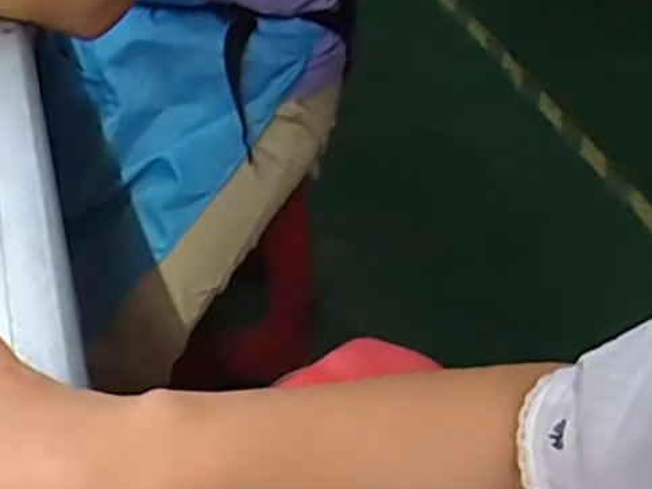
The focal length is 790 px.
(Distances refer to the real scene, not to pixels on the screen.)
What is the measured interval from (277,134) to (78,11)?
1.044 feet

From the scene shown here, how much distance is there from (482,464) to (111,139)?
24.47 inches

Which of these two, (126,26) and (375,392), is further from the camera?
(126,26)

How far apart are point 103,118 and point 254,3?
0.664ft

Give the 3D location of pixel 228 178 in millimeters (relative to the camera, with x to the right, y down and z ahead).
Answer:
(-110, -72, 879)

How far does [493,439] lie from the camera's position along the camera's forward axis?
368 mm

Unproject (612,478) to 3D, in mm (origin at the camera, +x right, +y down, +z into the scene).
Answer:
(98, 82, 290)

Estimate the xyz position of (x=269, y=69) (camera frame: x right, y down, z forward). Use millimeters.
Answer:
(-64, -187, 867)

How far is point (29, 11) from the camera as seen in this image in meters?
0.633

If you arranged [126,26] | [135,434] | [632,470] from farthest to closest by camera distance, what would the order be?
1. [126,26]
2. [135,434]
3. [632,470]

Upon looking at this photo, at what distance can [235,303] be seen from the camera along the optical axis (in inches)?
49.26

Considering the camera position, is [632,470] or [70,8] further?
[70,8]

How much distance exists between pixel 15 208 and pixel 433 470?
11.90 inches

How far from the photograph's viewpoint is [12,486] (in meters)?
0.299

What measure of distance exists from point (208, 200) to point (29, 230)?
16.09 inches

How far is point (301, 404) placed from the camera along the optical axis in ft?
1.135

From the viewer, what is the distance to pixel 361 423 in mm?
350

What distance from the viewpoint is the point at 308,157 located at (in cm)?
96.7

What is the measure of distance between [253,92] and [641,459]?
0.655 metres

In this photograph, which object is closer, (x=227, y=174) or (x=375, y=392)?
(x=375, y=392)

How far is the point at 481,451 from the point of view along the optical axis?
365 millimetres

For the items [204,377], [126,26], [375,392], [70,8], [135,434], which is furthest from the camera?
[204,377]

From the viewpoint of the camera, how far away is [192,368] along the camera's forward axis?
4.161 ft
